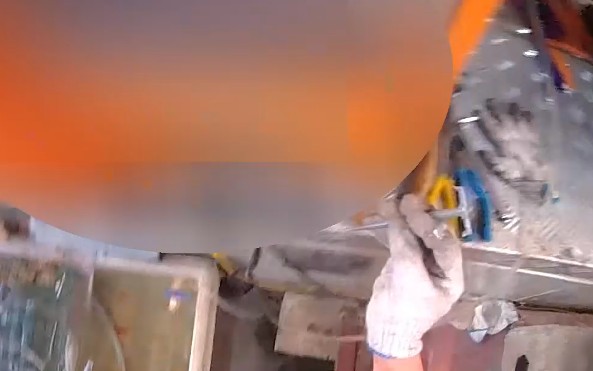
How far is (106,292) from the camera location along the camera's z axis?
102.6 centimetres

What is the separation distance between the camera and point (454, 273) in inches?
11.13

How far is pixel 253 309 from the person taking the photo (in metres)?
1.21

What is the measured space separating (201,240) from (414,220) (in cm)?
82.8

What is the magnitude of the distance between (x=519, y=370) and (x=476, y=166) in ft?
1.57

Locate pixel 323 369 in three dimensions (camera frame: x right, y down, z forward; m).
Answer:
(0.100, 0.615, 1.148)

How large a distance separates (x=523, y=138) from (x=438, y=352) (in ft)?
1.58

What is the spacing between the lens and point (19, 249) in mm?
1041

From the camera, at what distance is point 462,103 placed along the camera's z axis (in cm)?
54.7

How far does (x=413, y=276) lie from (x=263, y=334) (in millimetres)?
1007

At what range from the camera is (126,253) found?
1037 mm

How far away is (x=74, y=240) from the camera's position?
1.04m

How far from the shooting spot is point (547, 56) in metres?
0.63

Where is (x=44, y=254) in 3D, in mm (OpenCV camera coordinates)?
(-848, 193, 1037)

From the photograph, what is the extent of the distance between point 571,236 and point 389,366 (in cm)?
40.5

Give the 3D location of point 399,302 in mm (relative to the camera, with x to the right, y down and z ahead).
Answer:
(86, 92, 287)

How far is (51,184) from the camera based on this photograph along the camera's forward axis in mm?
1047
